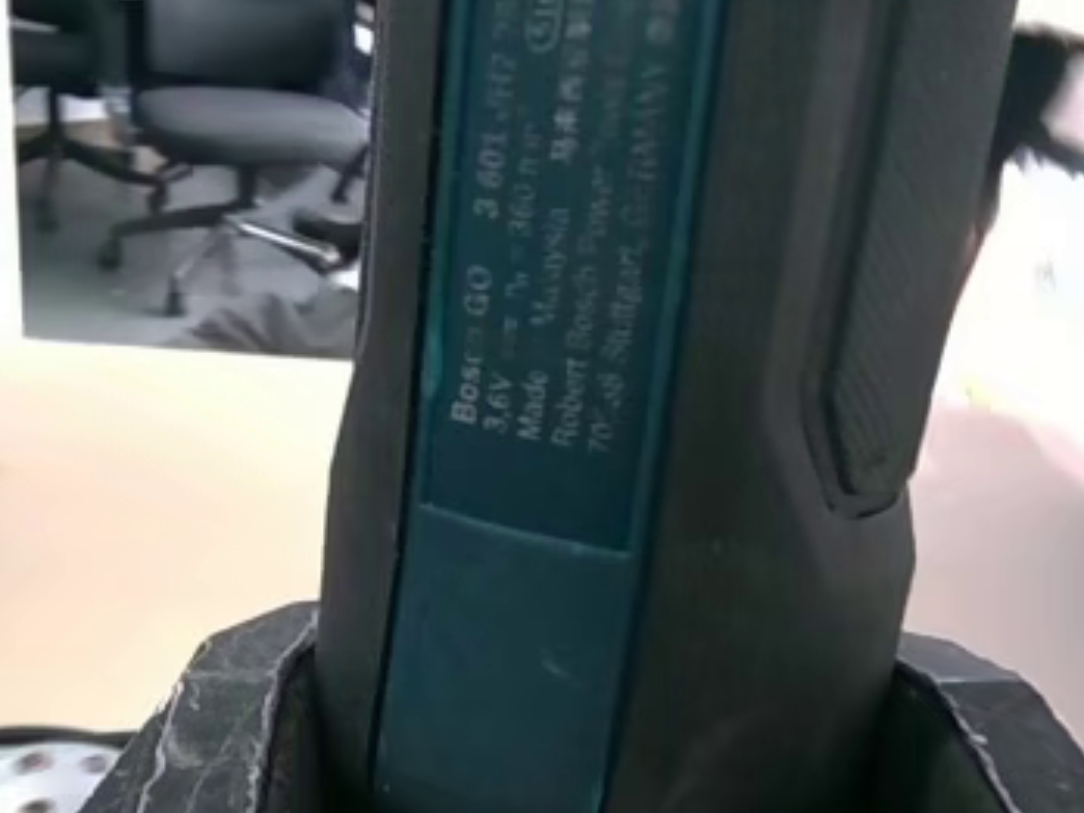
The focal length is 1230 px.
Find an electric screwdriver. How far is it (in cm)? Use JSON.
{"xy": [696, 7], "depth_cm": 5.7}
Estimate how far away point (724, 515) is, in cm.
6.3
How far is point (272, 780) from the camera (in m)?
0.07
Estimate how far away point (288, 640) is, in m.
0.08
